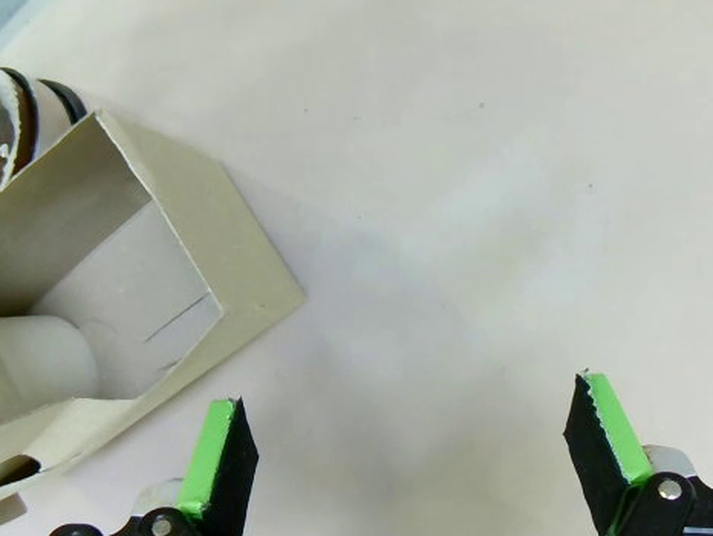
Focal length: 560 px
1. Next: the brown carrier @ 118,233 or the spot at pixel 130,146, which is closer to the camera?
The spot at pixel 130,146
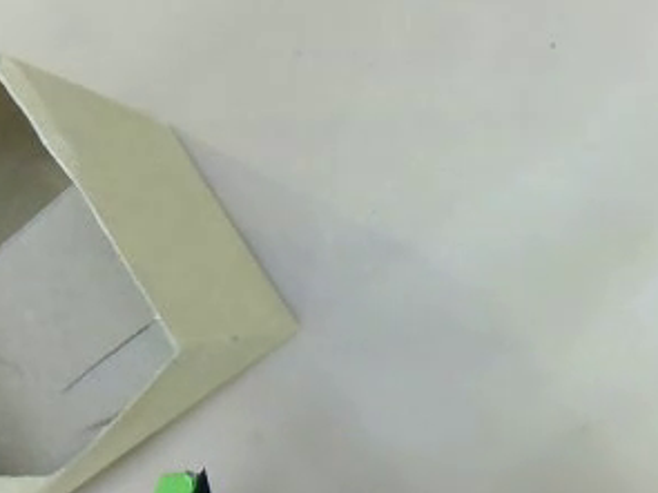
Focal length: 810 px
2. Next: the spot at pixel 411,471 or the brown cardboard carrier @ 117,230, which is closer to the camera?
The brown cardboard carrier @ 117,230
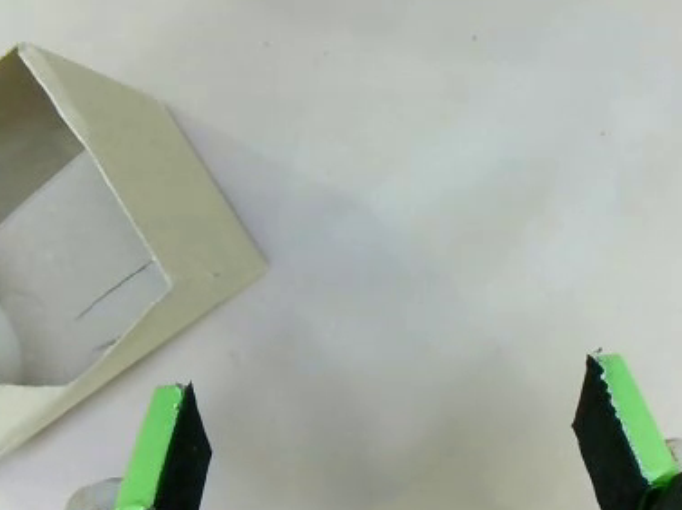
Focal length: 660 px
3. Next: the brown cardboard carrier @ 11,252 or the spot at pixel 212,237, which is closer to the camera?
The spot at pixel 212,237
